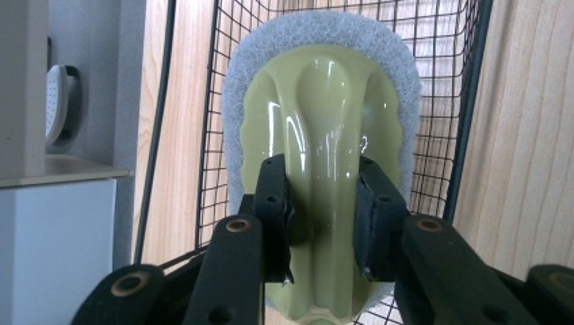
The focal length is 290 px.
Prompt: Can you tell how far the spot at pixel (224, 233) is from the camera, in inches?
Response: Maybe 2.7 in.

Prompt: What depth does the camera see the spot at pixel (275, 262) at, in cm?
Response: Its depth is about 7.9 cm.

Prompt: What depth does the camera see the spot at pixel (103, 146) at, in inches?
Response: Roughly 52.1 in.

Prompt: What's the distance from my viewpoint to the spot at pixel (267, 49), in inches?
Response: 3.9 in from the camera.

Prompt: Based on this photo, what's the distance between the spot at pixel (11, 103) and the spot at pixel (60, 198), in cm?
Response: That's roughly 32.9 cm.

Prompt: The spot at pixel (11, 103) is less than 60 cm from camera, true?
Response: No

